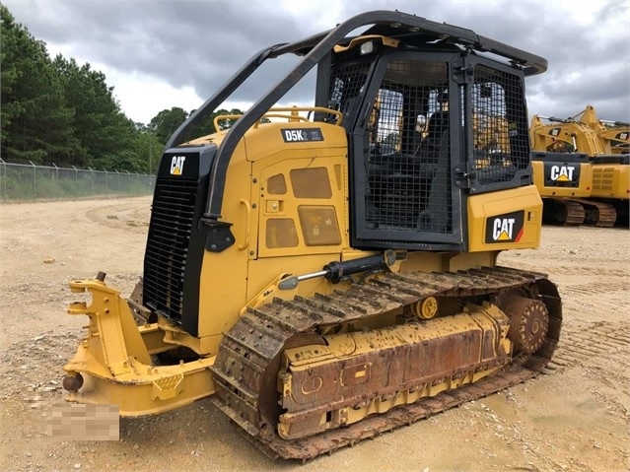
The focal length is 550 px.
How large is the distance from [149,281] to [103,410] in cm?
124

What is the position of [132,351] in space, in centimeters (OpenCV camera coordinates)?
(-135, 86, 405)

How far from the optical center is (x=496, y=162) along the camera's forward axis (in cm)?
516

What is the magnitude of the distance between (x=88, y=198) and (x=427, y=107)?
27454 mm

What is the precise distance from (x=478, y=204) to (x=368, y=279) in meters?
1.21

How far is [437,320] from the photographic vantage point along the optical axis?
4762 mm

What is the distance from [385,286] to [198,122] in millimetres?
2179

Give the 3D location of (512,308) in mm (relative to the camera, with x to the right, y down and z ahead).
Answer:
(1919, 710, 5309)

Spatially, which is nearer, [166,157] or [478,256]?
[166,157]

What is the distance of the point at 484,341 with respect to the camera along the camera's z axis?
4910 mm

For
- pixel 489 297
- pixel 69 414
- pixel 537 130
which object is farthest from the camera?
pixel 537 130

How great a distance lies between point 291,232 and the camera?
13.8 feet

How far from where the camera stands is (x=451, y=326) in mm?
4754

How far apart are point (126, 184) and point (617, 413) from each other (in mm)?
33208

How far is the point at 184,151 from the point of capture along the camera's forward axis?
4.18m

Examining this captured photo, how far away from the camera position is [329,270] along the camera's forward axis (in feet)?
14.2

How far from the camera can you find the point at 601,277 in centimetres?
1056

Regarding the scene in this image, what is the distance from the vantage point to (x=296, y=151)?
165 inches

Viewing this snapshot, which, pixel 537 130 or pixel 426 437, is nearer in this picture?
pixel 426 437

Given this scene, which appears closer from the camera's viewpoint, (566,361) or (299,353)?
(299,353)

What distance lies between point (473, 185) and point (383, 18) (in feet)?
5.49

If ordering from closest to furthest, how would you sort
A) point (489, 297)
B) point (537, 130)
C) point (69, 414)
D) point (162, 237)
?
1. point (69, 414)
2. point (162, 237)
3. point (489, 297)
4. point (537, 130)

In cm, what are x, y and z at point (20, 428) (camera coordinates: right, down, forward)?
(-215, 141, 399)
